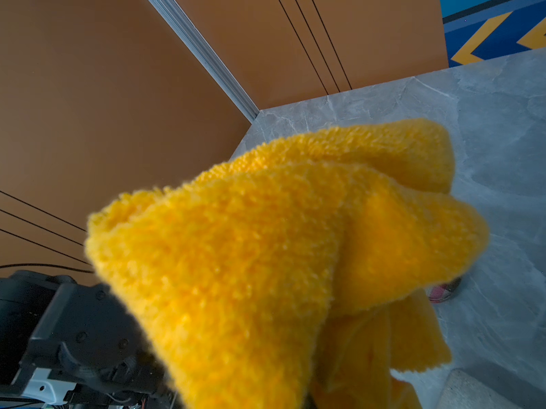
camera-to-fluffy yellow cloth at (279, 254) distance = 5.1 cm
sensor-to-point at (376, 118) distance = 48.0 cm
Euclidean distance the point at (481, 282) to the fluffy yellow cloth at (279, 254) = 31.4 cm
depth reading for the point at (481, 282) = 26.1 cm
spatial distance the point at (376, 118) to the point at (40, 49) = 78.2 cm
